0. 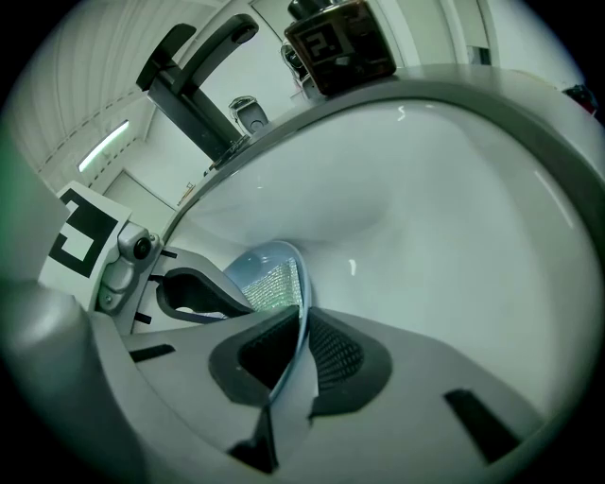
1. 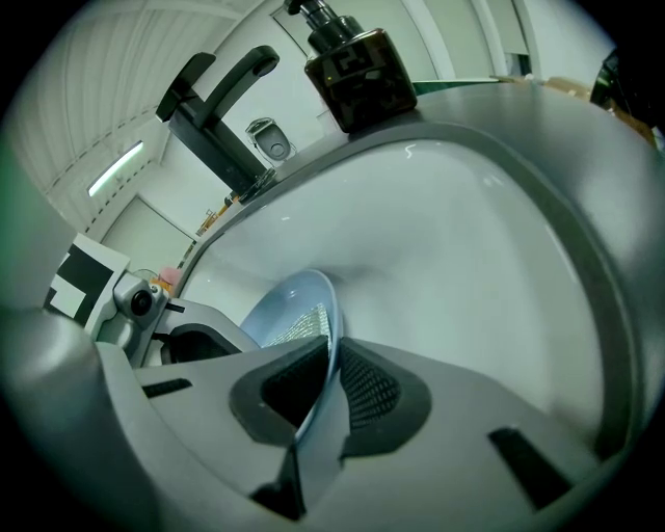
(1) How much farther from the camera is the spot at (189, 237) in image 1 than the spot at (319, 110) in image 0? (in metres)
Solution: 3.063 m.
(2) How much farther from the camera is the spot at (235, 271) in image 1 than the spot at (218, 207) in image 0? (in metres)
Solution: 0.080 m.
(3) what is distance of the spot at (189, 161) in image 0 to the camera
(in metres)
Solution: Roughly 2.872 m.
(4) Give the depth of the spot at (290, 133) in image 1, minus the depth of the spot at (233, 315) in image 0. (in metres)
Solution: 1.960 m.
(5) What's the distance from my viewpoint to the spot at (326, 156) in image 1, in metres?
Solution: Roughly 0.110 m.
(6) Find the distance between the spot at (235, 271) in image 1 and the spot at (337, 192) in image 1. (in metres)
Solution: Roughly 0.259 m.
